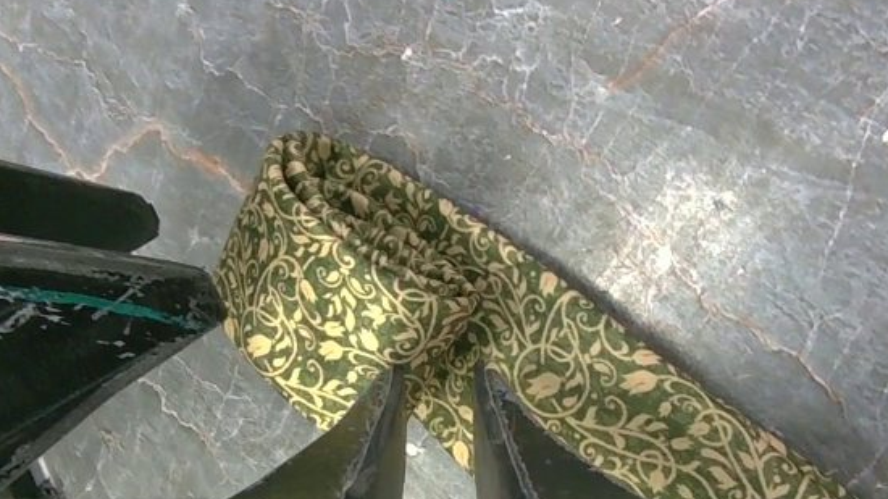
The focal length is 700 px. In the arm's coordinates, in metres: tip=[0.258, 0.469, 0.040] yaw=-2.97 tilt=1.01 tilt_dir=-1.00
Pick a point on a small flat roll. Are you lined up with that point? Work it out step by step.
Small flat roll: pixel (322, 262)
Where the gripper would land if lowered straight down: (501, 371)
Offset right in the image ≈ -0.023 m
Offset up in the image ≈ 0.025 m
Image right, in the arm's axes = (cos(yaw), sin(yaw)) = (cos(-2.97), sin(-2.97)) = (-0.985, -0.171)
Image up, in the arm's axes = (-sin(yaw), cos(yaw)) = (0.171, -0.985)
Move = offset right · image right + offset up · image up = -0.023 · (-0.985, -0.171) + 0.025 · (0.171, -0.985) = (0.027, -0.021) m
New position = tip + move = (0.258, 0.469) + (0.027, -0.021) = (0.285, 0.448) m
Length of the move = √(0.027² + (-0.021)²) = 0.034 m
Lined up (within 0.02 m)? 0.034 ≥ 0.02, so no
